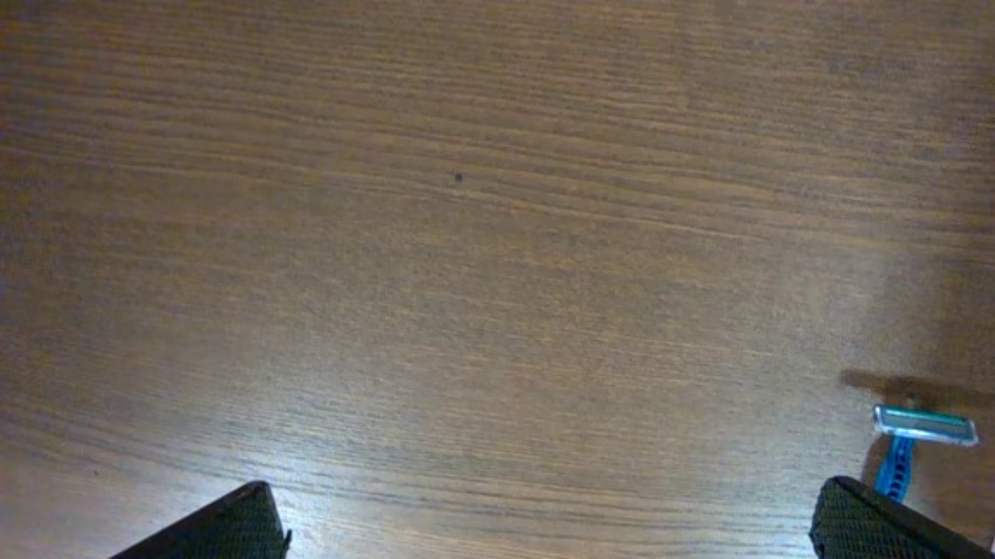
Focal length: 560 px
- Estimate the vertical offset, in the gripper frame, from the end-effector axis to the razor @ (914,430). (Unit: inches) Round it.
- down 3 in
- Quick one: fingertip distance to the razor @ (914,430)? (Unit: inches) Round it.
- 9 in
